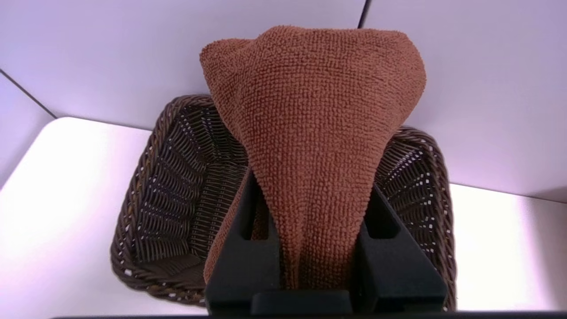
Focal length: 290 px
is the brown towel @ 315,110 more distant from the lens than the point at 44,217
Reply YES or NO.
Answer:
NO
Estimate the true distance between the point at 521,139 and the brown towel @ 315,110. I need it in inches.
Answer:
The distance of the point at 521,139 from the brown towel @ 315,110 is about 12.7 inches.
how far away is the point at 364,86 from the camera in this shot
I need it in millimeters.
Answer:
The camera sees the point at 364,86 at a depth of 81 millimeters.
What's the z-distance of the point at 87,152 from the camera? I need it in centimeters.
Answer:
The distance from the camera to the point at 87,152 is 39.8 centimeters.
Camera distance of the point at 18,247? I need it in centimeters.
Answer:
The estimated depth of the point at 18,247 from the camera is 33.6 centimeters.
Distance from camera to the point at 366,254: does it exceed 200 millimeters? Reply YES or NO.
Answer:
NO
